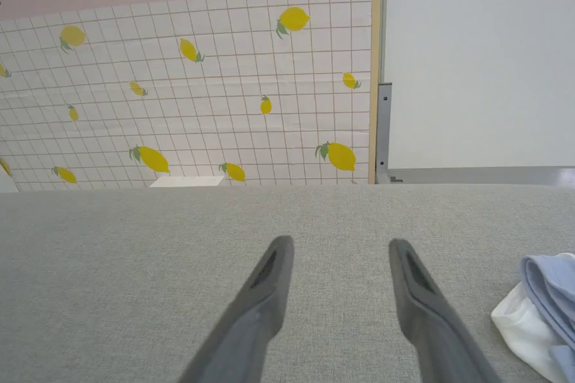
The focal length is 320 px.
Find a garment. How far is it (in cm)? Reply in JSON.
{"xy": [530, 337], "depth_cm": 21.6}
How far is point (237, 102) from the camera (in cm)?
89.2
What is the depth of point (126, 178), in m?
1.060
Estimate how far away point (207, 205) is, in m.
0.417
